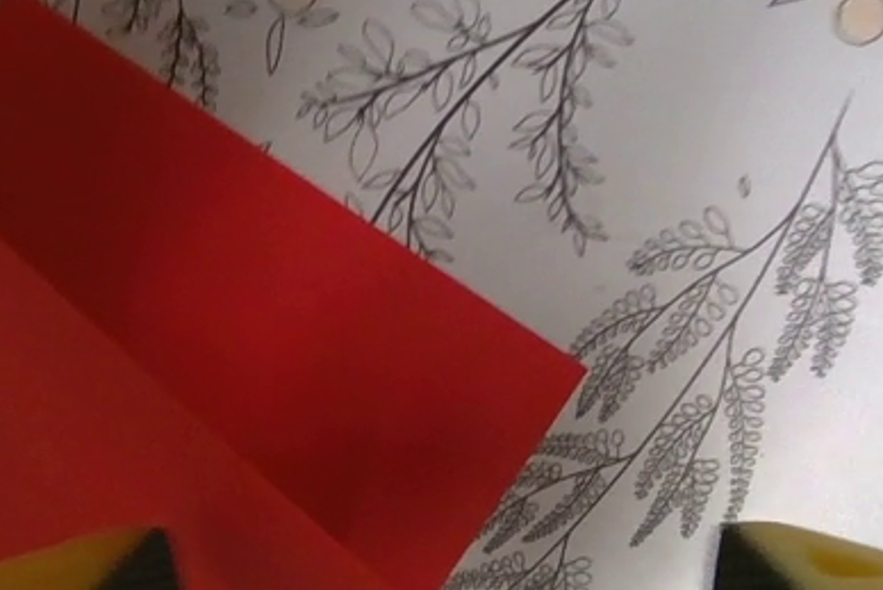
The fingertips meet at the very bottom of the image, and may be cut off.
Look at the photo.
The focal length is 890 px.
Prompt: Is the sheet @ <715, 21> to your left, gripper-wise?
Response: No

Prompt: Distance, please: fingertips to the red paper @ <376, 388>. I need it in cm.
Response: 4.7 cm

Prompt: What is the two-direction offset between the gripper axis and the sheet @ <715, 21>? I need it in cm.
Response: Right: 4.3 cm, then up: 4.2 cm

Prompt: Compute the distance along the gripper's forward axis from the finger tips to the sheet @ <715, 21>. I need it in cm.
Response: 7.0 cm

